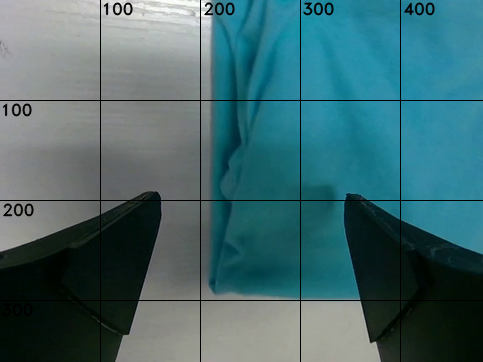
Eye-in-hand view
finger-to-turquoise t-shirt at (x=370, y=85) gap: 8.7 cm
